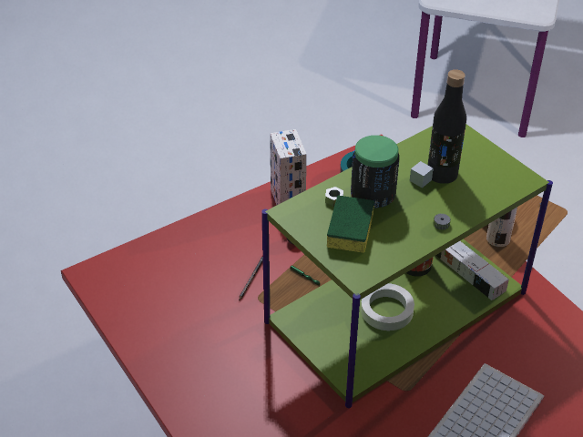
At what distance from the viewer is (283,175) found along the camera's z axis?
7.258ft

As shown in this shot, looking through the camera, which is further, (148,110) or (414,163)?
(148,110)

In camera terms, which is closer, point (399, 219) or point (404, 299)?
point (399, 219)

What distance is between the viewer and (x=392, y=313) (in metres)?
2.057

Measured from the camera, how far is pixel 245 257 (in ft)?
7.205

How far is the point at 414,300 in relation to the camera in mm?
2082

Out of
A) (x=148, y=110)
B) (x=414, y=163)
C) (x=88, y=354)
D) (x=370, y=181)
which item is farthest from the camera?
(x=148, y=110)

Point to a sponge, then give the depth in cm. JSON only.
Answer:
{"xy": [350, 224], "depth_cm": 177.3}

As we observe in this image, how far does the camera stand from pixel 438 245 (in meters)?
1.783

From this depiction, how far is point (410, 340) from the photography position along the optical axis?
6.583 feet

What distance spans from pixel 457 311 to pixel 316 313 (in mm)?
291

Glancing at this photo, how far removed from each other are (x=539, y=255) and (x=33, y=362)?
1.528 metres

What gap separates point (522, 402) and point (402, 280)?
0.374m

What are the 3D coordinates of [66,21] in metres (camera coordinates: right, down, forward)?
(-0.896, -0.787, 3.993)

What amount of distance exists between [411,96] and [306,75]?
40.1cm

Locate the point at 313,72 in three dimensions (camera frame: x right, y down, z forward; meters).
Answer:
(0.084, -0.548, 3.747)

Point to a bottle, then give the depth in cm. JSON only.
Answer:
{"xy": [448, 131], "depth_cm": 181.6}

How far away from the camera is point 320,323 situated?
6.682 ft

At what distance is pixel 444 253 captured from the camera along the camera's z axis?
2.148 meters
